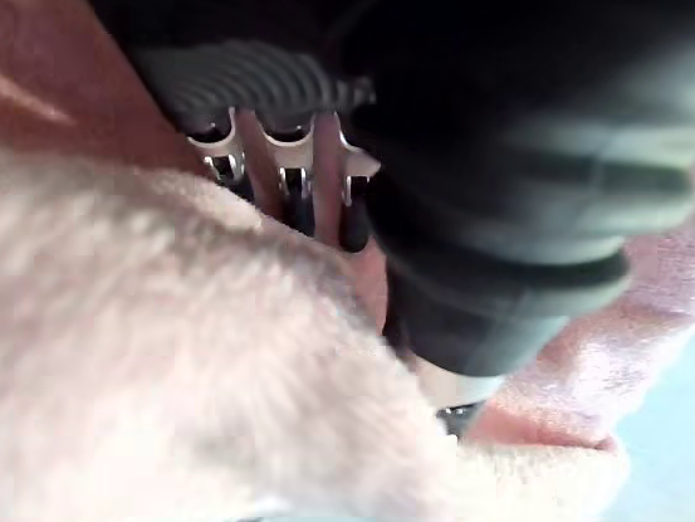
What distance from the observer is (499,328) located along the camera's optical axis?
72mm

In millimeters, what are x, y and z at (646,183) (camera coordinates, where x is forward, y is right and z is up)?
(54, 42, 11)

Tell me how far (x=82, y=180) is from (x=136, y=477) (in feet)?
0.209

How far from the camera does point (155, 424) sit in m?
0.073

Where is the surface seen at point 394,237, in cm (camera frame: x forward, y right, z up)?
(7.3, 0.9, 0.5)

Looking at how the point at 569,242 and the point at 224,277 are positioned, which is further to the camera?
the point at 224,277

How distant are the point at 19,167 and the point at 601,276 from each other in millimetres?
113

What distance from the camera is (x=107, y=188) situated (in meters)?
0.087

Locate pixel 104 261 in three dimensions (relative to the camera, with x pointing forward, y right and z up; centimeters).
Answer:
(7.2, -4.6, 0.0)

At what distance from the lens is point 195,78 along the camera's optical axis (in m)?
0.079

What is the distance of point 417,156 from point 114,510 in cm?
8.9

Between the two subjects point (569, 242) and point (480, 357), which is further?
point (480, 357)

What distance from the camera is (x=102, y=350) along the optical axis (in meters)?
0.067

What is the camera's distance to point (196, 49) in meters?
0.072

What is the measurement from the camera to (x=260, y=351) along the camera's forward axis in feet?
0.270

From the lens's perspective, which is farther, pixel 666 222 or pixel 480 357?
pixel 480 357

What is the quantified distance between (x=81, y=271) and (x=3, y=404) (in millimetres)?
24

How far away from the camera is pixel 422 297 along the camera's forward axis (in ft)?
0.245

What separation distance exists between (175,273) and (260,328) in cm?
2.1

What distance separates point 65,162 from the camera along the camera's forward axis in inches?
3.46
